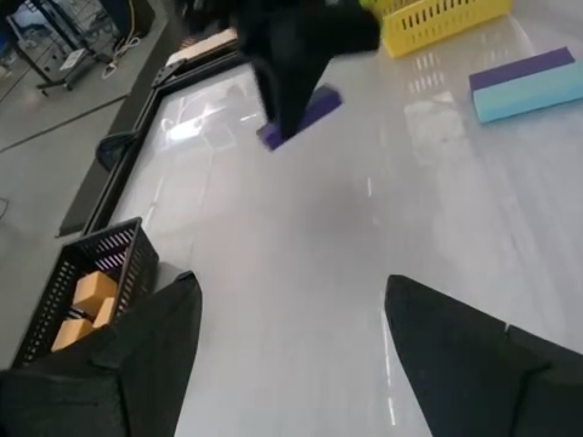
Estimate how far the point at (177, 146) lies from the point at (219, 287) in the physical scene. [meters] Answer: 0.274
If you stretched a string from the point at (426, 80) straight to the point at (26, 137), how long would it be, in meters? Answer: 4.379
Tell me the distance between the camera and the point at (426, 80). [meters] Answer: 0.426
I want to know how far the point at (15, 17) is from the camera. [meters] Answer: 3.697
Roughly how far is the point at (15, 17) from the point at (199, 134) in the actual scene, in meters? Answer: 4.508
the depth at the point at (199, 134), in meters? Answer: 0.552
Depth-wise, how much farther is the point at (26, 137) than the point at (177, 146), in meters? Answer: 3.173
